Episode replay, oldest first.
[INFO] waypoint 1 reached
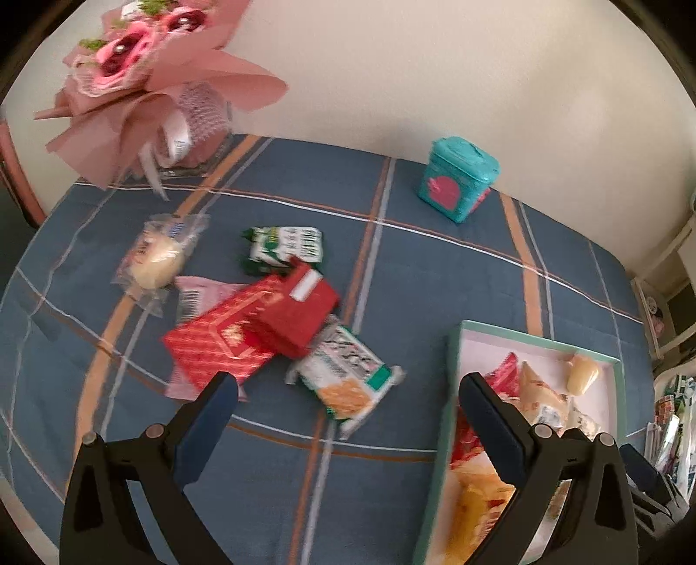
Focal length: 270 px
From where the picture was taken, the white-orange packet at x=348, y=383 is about 18.1 cm away.
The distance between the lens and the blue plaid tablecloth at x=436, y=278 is 26.1 cm.
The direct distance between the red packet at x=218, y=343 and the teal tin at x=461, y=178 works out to 29.1 cm.
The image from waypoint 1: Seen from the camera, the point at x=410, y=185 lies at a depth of 33.7 cm.
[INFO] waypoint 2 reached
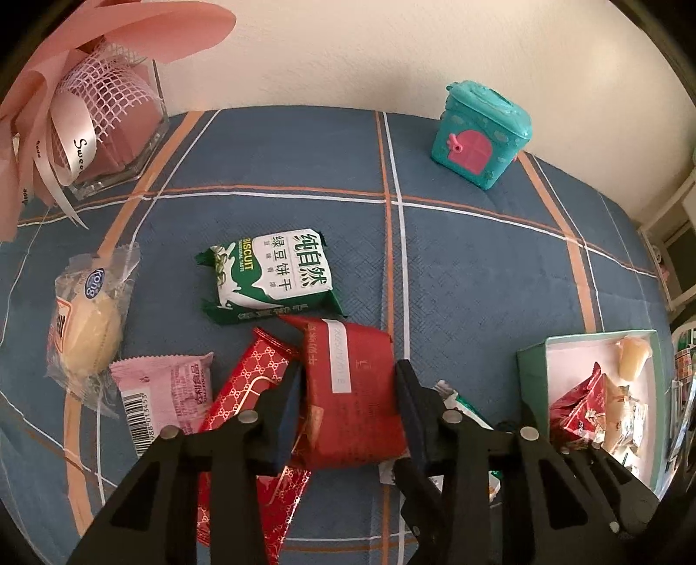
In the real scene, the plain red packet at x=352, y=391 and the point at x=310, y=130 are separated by 24.1 cm, point to point.
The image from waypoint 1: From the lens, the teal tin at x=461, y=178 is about 26.1 cm away.
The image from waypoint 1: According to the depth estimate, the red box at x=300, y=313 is 18.7 cm from the camera.
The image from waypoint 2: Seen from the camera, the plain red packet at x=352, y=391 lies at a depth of 10.7 cm.
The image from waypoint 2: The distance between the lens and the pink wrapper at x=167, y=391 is 9.7 cm.
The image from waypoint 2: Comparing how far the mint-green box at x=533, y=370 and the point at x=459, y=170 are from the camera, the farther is the point at x=459, y=170.
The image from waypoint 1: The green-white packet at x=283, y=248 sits 23.0 cm from the camera.
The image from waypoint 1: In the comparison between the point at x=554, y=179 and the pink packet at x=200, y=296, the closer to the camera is the pink packet at x=200, y=296.
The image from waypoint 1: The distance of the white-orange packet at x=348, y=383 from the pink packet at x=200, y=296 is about 13.2 cm.
